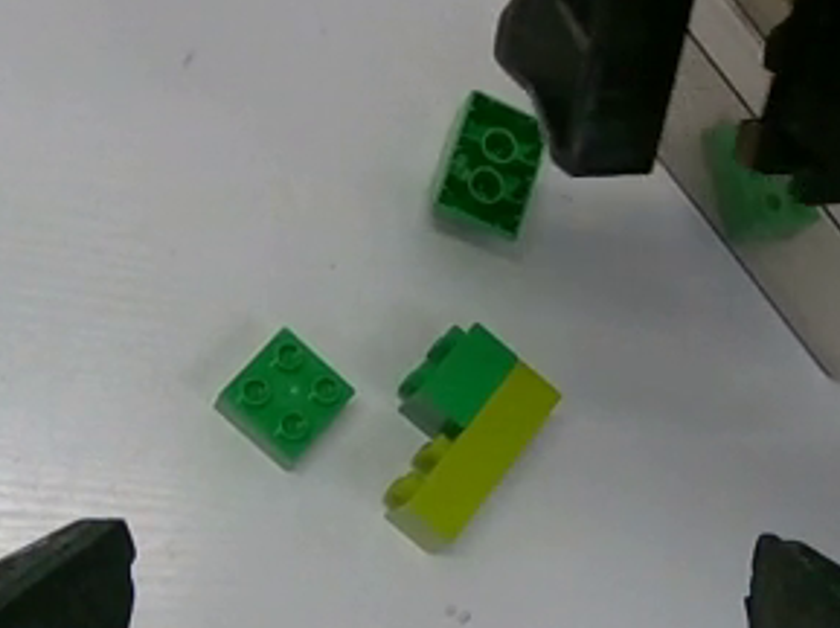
Which sideways nudge to the green brick at (463, 370) is the risky one with the green lego at (283, 402) nearby, right or left from the camera's view?

left

Suppose the green lego at (283, 402) is dragged straight away from the green brick at (463, 370). Which way does it move in the camera's view, right or left?

left

